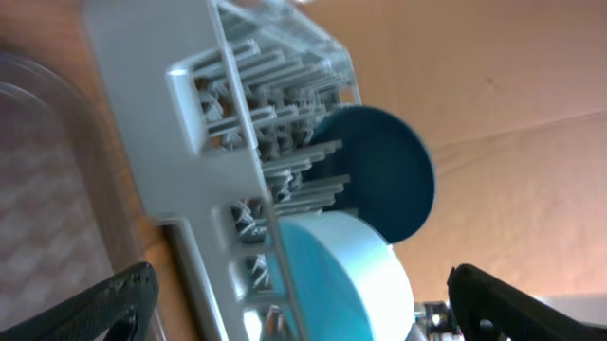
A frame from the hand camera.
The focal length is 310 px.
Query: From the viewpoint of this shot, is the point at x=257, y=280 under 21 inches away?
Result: Yes.
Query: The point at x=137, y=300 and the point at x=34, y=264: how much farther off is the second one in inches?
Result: It's 2.8 inches deeper.
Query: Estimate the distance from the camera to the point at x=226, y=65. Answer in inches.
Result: It's about 7.5 inches away.
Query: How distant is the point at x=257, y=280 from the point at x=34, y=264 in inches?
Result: roughly 5.1 inches
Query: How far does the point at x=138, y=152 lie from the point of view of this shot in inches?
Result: The point at x=138, y=152 sits about 8.5 inches away.
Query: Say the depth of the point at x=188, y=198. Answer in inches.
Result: 8.4 inches or so.
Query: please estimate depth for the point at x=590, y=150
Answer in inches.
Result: The camera is 24.5 inches from the point at x=590, y=150.
